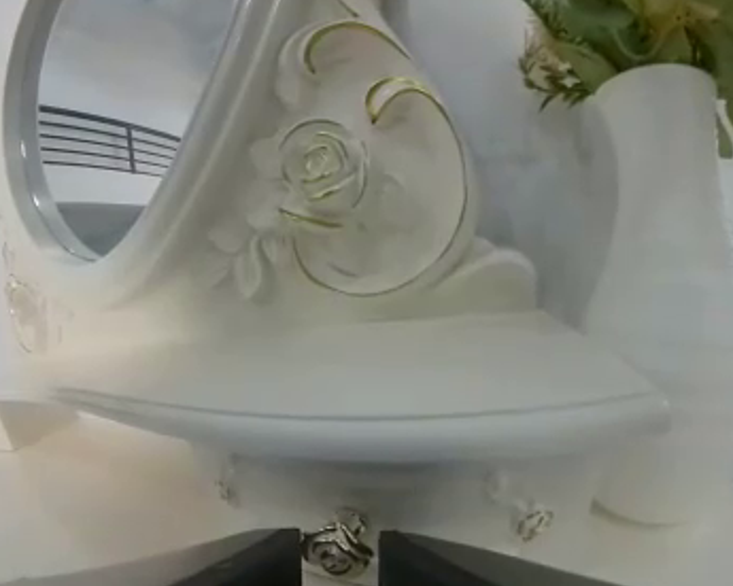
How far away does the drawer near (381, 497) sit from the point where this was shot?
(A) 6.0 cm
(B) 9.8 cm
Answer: (B)
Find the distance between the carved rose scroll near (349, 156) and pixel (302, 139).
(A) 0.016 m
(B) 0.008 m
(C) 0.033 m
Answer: (C)
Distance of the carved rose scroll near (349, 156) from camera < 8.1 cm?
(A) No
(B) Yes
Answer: (A)
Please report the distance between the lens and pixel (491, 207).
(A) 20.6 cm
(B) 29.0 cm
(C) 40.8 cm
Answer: (A)
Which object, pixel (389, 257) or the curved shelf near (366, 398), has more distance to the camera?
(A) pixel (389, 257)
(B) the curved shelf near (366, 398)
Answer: (A)
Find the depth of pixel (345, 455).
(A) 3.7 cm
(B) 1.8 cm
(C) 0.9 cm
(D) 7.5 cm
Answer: (D)
